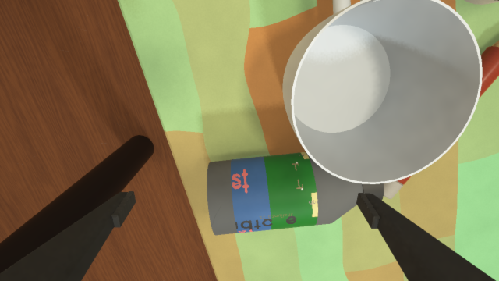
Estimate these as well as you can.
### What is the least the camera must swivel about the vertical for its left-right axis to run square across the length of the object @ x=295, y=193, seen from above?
Roughly 89°.

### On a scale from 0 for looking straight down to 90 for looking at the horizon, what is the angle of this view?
Roughly 18°.

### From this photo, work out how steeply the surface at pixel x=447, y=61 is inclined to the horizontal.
Roughly 88°.

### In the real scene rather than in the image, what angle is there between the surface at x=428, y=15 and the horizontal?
Roughly 88°.

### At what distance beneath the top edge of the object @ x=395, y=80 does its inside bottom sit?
Roughly 0.066 m.

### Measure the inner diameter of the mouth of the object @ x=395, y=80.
Roughly 0.085 m.

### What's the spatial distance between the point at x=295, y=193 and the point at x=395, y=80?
Roughly 0.102 m.

